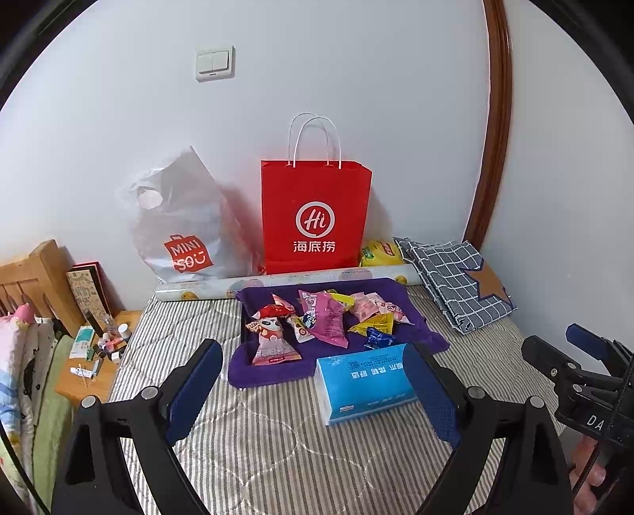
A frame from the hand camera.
Prompt: Point to the purple towel, then give the depth in cm. Answer N/A if you can't see it.
Response: (412, 317), 44 cm

Prompt: Do you think the spot at (110, 222) or the striped mattress near (277, 455) is closer to the camera? Answer N/A if you can't see it.
Response: The striped mattress near (277, 455).

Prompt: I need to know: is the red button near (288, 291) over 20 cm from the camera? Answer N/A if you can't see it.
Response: N/A

Prompt: Which is farther from the spot the photo was taken from, the spot at (143, 298) or the spot at (241, 295)?
Response: The spot at (143, 298).

Prompt: Find any snacks and give the pixel. Answer N/A if you can't see it.
Response: (325, 321)

Prompt: Point to the red paper bag. Answer N/A if you can't see it.
Response: (314, 216)

Prompt: In this picture, how far from the camera is the spot at (491, 233), in cm? No need to be exact.
Response: About 64 cm.

